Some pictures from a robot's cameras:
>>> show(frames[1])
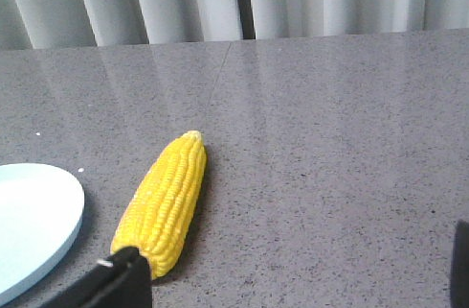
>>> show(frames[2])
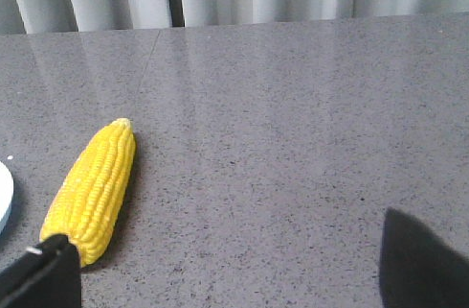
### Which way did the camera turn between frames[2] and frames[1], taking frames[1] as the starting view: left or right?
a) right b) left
a

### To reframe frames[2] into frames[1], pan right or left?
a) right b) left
b

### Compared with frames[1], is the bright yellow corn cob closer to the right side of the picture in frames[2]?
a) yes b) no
b

